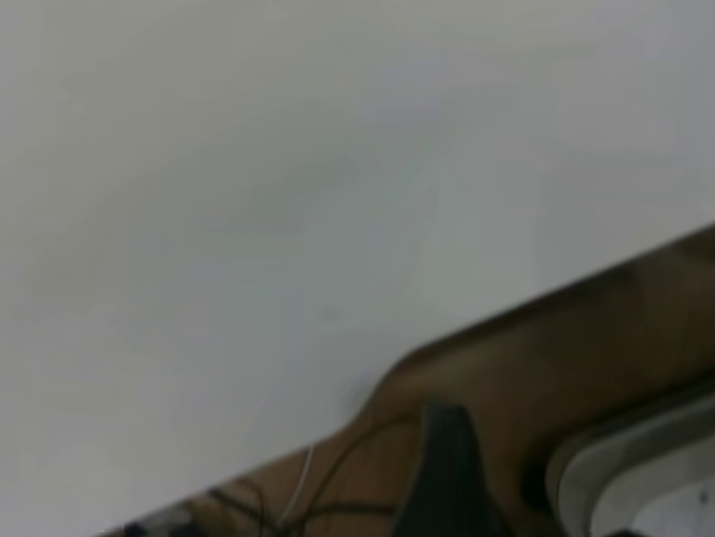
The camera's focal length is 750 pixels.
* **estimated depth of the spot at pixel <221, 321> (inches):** 15.1
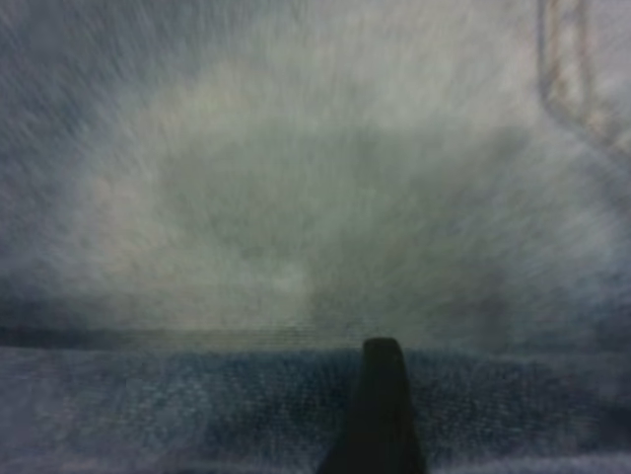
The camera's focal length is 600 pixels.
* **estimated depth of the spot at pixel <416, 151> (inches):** 5.7
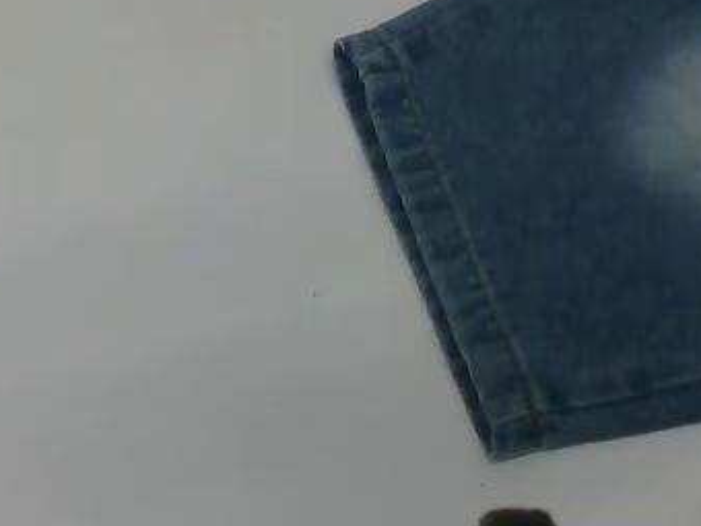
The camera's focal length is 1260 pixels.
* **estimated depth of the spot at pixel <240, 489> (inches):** 16.1
